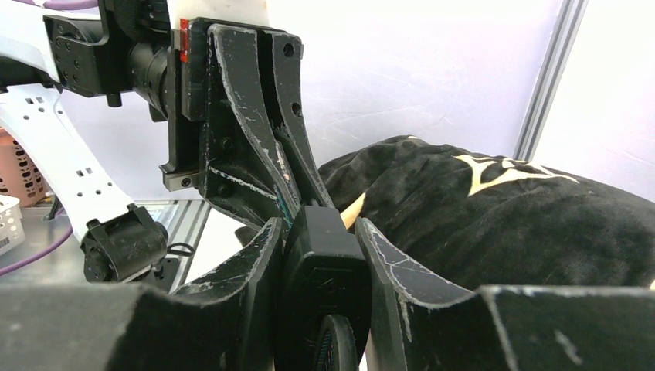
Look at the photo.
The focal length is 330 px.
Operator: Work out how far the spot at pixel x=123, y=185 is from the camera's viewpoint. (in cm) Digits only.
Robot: 72.6
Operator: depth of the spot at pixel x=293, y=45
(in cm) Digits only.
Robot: 18.5
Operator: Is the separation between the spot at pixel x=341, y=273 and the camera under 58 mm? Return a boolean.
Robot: False
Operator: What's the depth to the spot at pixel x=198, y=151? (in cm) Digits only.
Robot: 19.8
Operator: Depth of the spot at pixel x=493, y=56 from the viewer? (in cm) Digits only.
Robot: 68.1
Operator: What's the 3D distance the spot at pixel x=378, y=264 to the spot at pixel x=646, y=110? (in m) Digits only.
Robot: 0.833
